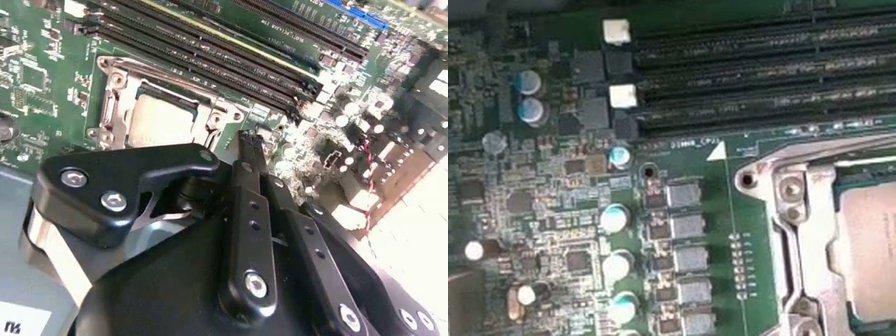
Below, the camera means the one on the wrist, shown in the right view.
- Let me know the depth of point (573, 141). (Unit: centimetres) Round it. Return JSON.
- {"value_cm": 21}
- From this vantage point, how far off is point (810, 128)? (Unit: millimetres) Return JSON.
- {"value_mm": 204}
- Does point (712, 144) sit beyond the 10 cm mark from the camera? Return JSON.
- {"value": true}
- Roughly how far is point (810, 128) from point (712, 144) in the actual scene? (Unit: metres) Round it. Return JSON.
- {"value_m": 0.03}
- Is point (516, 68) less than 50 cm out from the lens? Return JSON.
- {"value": true}
